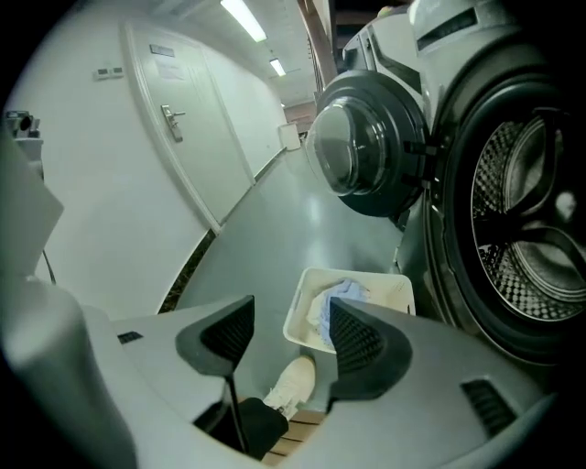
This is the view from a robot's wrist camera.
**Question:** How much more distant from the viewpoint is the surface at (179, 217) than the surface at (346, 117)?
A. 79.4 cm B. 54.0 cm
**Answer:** B.

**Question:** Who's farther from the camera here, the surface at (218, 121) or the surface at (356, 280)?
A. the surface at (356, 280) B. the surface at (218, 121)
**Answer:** B.

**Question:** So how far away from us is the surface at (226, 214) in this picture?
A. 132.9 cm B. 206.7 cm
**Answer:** A.

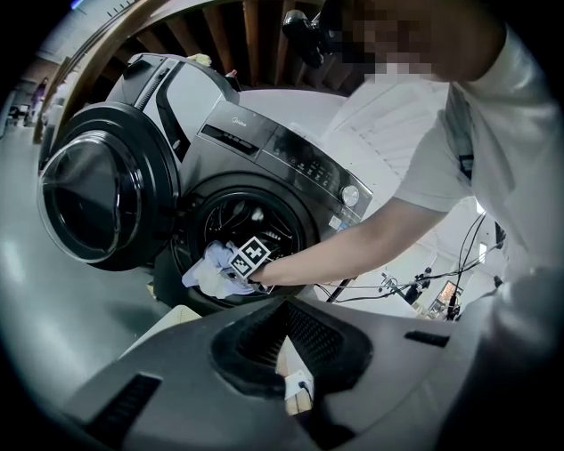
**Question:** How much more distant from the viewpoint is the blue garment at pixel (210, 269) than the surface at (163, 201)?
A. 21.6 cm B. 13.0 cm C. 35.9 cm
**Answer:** B.

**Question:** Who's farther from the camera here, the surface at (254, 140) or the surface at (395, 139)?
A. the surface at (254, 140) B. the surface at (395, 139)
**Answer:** B.

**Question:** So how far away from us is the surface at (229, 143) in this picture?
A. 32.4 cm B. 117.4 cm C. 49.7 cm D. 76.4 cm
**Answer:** A.

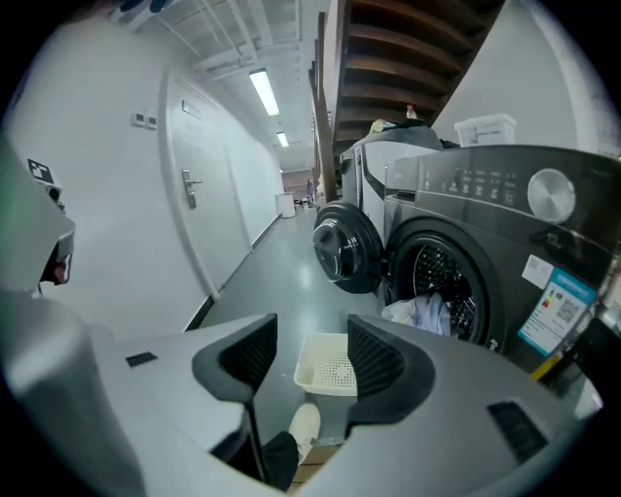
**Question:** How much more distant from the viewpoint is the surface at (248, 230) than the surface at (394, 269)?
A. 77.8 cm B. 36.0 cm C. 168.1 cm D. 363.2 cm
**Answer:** C.

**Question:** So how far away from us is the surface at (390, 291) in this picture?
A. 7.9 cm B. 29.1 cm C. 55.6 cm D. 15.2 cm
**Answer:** C.

